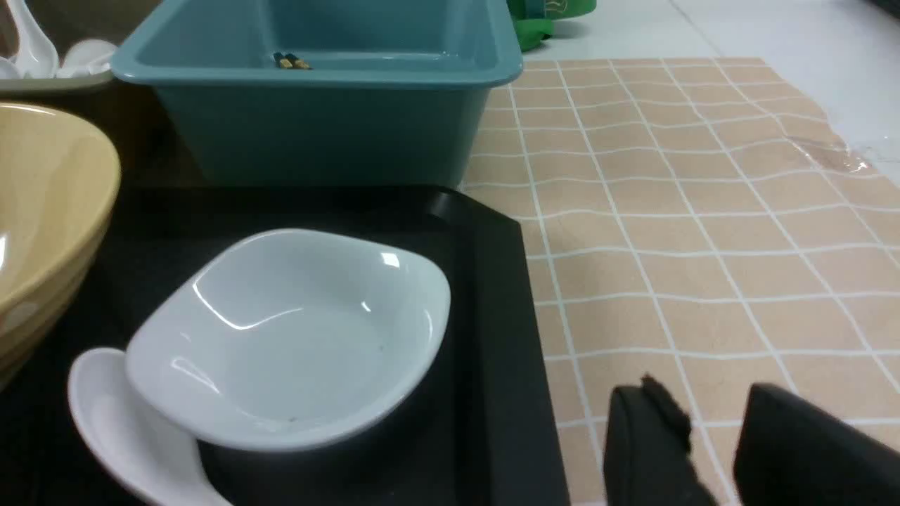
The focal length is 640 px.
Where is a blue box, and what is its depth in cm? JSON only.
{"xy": [316, 113], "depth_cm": 35.2}
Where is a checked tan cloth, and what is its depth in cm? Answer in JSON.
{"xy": [668, 211], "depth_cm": 38.5}
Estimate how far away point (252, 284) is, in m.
0.317
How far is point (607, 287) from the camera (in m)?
0.336
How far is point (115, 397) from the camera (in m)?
0.264
